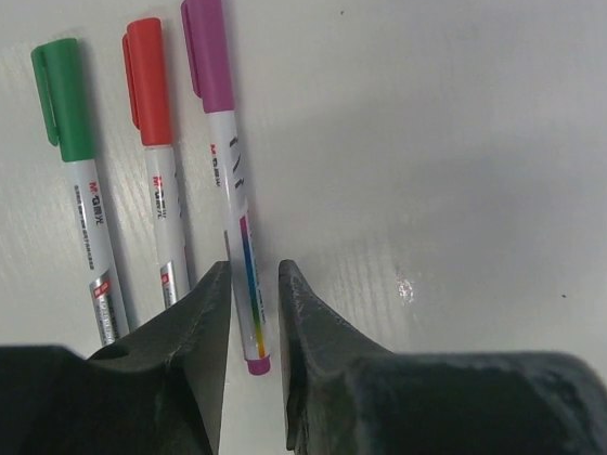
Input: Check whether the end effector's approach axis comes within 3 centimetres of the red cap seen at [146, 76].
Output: No.
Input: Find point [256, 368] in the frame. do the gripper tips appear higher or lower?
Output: Higher.
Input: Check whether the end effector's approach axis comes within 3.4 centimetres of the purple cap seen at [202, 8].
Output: No.
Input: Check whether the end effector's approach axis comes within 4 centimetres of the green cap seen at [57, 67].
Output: No.
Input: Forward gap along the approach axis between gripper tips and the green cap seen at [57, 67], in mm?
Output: 44 millimetres.
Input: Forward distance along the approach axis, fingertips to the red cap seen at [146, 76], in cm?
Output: 4.3 centimetres.
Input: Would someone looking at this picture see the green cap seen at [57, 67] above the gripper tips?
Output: Yes.
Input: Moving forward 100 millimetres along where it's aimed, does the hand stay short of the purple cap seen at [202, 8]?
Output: No.
